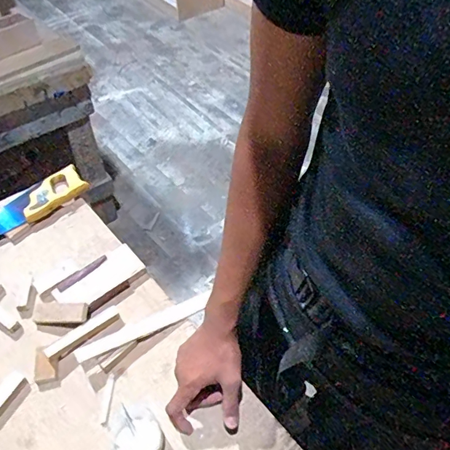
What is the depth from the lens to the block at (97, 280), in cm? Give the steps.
Opposite edges: (60, 302), (133, 252)
Real size across the view ≈ 15.3 cm
Apparent size = √((133 − 60)² + (302 − 252)²) = 88 px
Focal length ≈ 430 px
Distance = focal length × real size / apparent size = 430 × 15.3 / 88 = 74.8 cm
